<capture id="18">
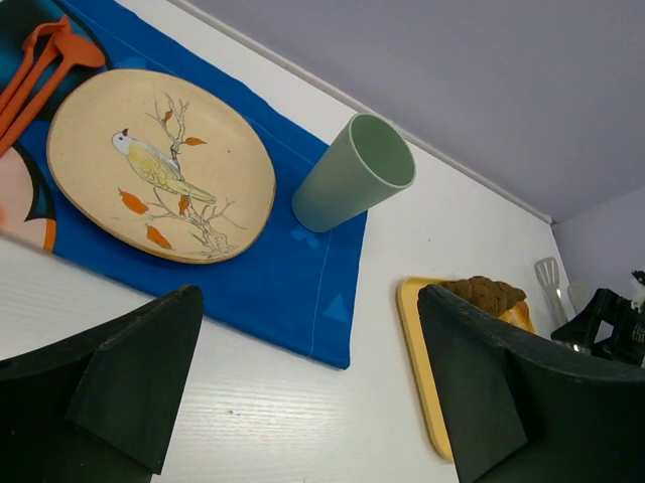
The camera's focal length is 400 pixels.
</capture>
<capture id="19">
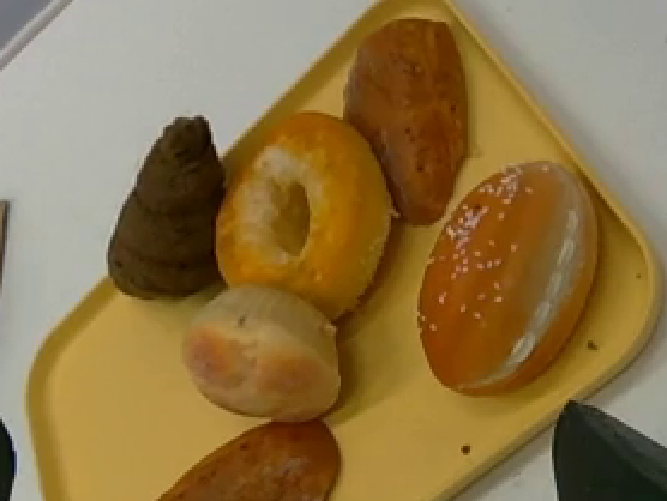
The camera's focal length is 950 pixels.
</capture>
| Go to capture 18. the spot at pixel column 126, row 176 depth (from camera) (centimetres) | 33.6 |
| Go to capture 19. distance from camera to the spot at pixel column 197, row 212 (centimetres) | 41.8 |
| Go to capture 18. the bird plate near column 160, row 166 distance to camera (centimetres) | 36.2 |
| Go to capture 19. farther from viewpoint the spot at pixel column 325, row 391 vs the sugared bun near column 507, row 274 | spot at pixel column 325, row 391 |
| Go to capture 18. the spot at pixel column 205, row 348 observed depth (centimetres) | 32.7 |
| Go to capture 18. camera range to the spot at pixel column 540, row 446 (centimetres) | 6.9 |
